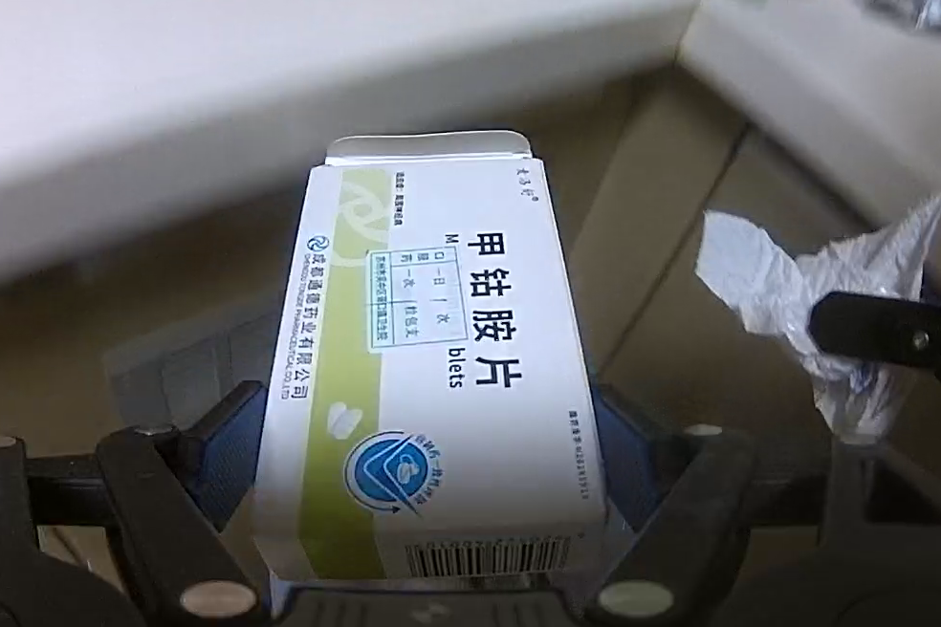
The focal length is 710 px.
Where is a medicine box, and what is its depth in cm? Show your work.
Location: (438, 374)
Opposite edges: (271, 367), (583, 352)
Apparent size = √((583 − 271)² + (367 − 352)²) = 312 px
True size ≈ 6.6 cm
Distance = focal length × true size / apparent size = 710 × 6.6 / 312 = 15.0 cm
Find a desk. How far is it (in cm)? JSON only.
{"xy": [218, 20], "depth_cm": 24.2}
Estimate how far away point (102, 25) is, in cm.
23.0
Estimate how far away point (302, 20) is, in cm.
25.0
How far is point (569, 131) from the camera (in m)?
0.399
